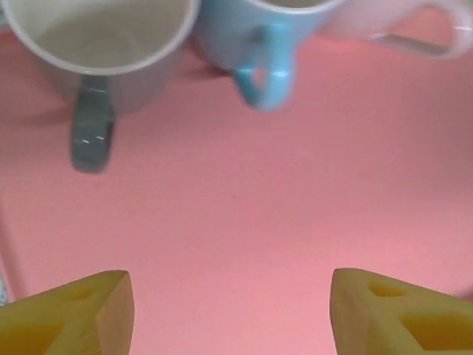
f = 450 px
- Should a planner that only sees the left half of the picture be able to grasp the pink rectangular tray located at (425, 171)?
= no
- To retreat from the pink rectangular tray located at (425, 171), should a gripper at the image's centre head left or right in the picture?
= left
